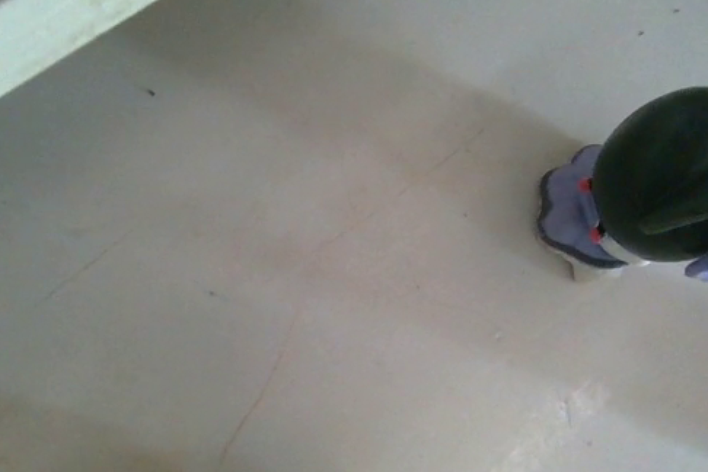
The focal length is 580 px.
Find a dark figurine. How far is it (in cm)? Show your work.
Location: (688, 184)
Opposite edges: (663, 96), (663, 261)
Span in pixels = 261 - 96 = 165 px
Physical span ≈ 3.1 cm
Depth = focal length × physical span / span in pixels = 580 × 3.1 / 165 = 10.9 cm
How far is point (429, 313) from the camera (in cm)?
13.3
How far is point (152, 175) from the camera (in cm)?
11.9
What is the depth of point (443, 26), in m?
0.137
